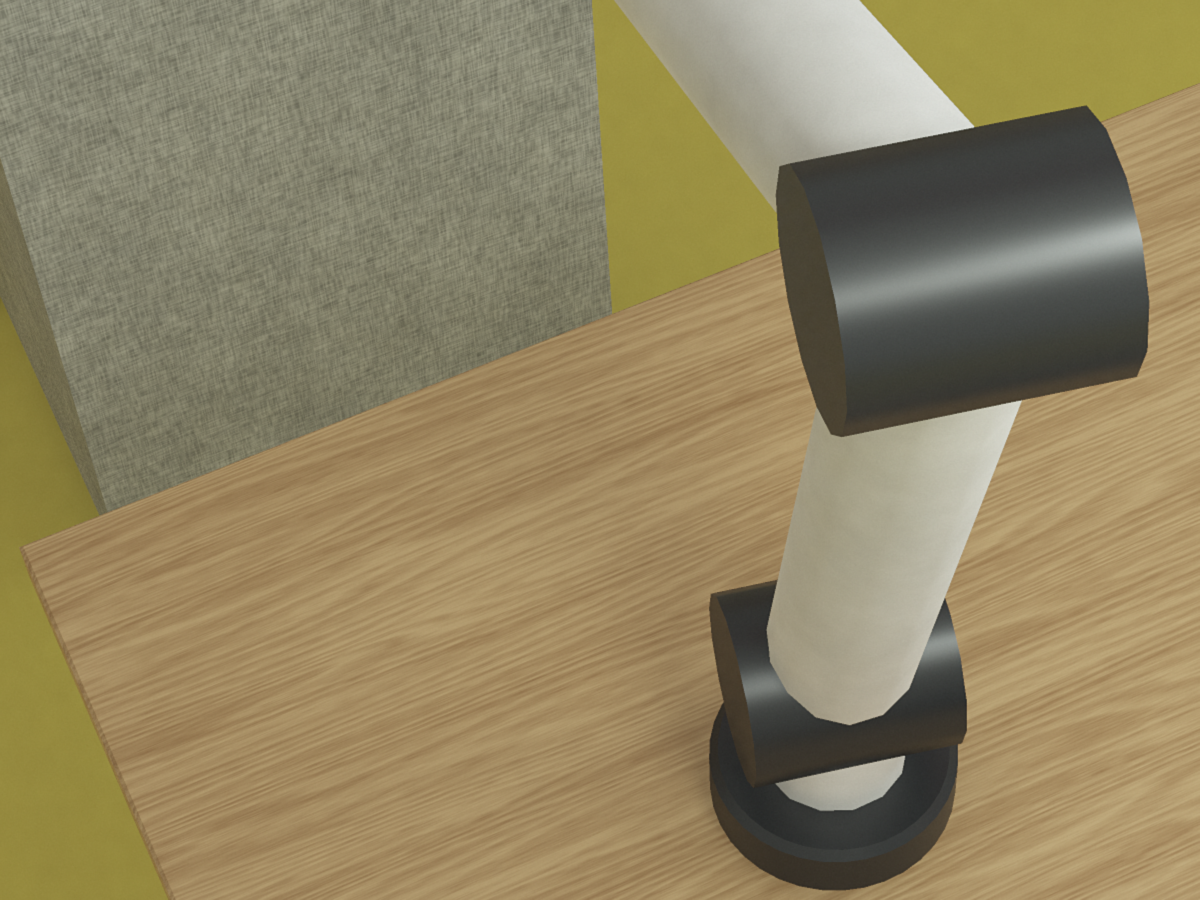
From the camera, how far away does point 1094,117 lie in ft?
3.095

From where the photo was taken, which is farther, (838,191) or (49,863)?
(49,863)

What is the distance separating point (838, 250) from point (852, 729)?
0.450 meters

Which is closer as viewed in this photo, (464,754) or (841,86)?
(841,86)

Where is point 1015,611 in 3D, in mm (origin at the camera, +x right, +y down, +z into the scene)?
(198, 77, 1498)

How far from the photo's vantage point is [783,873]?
4.624 ft

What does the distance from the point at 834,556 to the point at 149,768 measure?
455mm

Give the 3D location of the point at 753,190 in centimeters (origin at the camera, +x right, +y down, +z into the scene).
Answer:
(13.2, -22.4, 270.2)

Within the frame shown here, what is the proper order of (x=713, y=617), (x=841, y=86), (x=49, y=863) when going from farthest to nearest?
(x=49, y=863)
(x=713, y=617)
(x=841, y=86)

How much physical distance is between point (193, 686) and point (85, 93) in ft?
2.267

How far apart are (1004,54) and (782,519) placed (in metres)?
1.332

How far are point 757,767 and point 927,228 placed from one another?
460mm

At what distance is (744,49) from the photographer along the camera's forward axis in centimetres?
103.7

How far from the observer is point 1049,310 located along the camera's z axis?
92.3 cm

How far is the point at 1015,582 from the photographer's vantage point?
150.7cm

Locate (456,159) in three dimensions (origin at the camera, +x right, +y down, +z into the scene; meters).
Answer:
(-0.105, -0.212, 2.286)

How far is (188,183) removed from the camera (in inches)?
85.86

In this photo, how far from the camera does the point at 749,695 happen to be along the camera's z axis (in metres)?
1.317

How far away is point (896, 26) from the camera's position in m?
2.806

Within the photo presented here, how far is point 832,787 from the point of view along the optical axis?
1.383 meters

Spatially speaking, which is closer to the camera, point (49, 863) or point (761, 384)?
point (761, 384)

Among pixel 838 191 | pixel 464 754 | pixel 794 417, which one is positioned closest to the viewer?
pixel 838 191

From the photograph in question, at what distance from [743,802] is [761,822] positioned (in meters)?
0.013
